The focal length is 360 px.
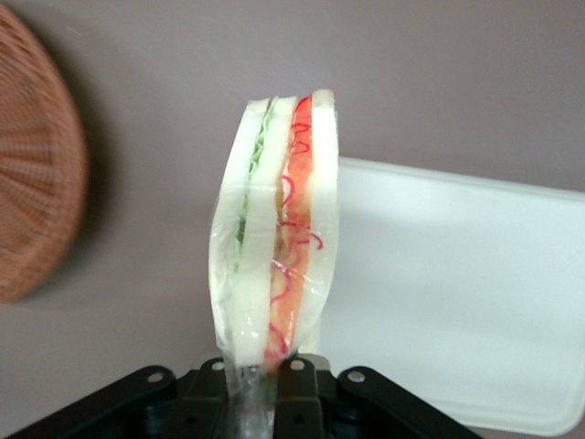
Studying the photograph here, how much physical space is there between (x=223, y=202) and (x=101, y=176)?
0.860 feet

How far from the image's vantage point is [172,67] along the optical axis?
33.2cm

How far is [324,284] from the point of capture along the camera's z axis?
0.439 ft

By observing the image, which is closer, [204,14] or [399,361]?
[204,14]

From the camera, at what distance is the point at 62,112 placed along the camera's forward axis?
280 mm

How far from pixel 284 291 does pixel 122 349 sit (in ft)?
1.123

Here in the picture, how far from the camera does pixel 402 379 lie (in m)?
0.393

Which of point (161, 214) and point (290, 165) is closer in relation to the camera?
point (290, 165)

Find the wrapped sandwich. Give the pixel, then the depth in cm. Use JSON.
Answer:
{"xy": [274, 238], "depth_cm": 13.8}

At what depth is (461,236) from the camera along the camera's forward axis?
360 mm

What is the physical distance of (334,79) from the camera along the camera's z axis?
334 mm

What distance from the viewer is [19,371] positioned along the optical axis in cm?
39.7

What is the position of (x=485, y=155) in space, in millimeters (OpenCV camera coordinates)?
(186, -68, 344)

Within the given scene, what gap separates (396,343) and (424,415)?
0.313 m

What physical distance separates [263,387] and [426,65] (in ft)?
1.058

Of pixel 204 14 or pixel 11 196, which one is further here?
pixel 11 196

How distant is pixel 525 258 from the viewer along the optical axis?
0.363 metres

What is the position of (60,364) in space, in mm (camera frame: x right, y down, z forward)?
(-263, 157, 395)
